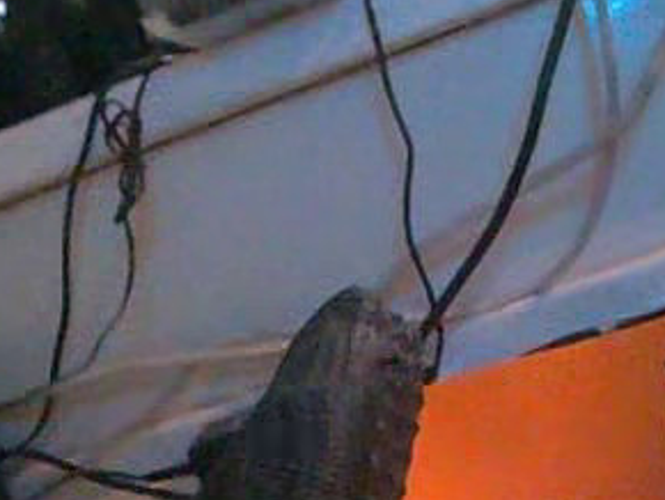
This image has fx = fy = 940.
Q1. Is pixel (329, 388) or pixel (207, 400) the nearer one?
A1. Pixel (329, 388)

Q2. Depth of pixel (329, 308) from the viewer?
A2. 3.8 inches

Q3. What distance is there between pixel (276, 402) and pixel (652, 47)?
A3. 18.8 inches

